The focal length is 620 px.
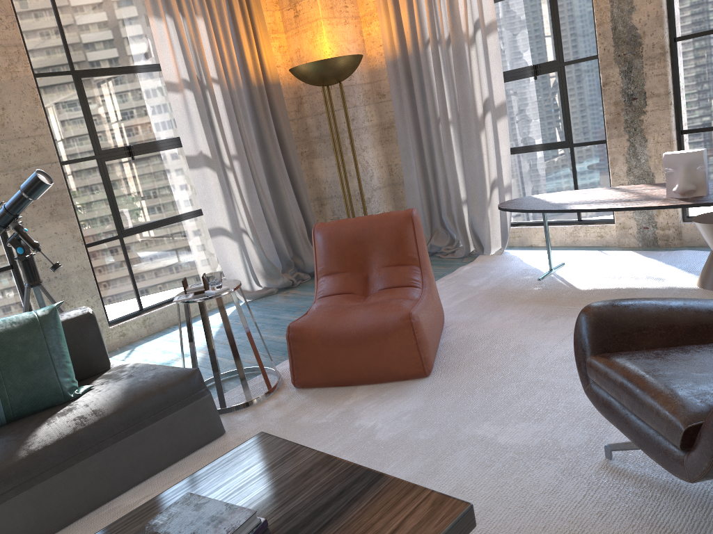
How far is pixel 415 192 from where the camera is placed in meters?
5.73

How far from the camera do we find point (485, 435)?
2478 millimetres

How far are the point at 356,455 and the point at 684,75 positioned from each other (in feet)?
11.4

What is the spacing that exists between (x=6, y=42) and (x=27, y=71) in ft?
0.71

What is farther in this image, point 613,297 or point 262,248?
point 262,248

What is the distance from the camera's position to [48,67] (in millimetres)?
4418

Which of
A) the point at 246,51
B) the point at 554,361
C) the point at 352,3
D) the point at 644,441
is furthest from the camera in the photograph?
the point at 352,3

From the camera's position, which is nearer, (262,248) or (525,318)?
(525,318)

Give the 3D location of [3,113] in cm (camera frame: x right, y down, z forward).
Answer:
(-237, -103, 415)

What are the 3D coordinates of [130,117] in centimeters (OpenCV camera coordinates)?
(-178, -118, 486)

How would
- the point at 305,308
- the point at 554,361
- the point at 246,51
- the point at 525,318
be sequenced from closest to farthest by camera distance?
the point at 554,361 < the point at 525,318 < the point at 305,308 < the point at 246,51

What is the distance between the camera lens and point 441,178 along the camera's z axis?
213 inches

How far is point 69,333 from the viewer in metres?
2.97

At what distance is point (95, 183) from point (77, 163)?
7.6 inches

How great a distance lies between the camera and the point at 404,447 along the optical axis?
8.24 ft

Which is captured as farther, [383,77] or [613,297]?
[383,77]

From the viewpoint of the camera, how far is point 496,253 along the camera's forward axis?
17.3 ft

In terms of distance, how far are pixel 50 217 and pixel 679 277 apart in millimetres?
4229

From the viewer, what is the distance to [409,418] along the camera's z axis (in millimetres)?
2753

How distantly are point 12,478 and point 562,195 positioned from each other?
12.1 ft

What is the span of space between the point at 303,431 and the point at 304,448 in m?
0.81

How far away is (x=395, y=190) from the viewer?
6174mm

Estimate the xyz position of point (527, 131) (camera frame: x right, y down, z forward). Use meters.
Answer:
(1.41, -1.12, 5.10)
